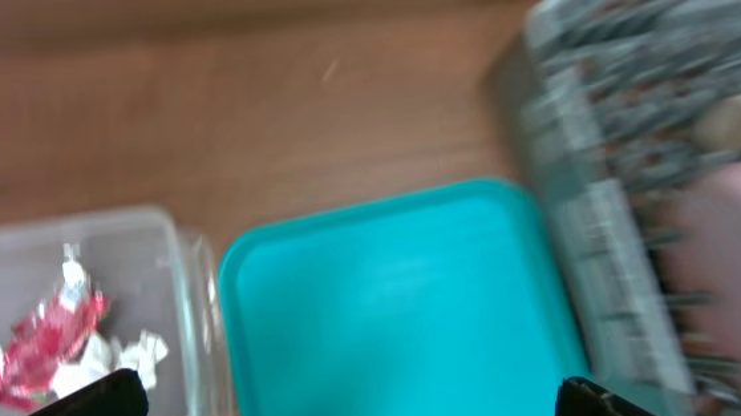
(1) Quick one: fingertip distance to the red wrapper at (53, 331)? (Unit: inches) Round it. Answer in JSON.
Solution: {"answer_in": 14}
